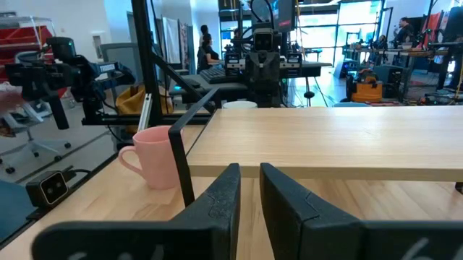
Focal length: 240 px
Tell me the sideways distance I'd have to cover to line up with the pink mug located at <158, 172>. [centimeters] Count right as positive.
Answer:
-14.0
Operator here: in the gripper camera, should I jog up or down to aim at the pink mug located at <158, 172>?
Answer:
down
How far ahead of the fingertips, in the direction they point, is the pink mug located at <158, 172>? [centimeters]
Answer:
26.6
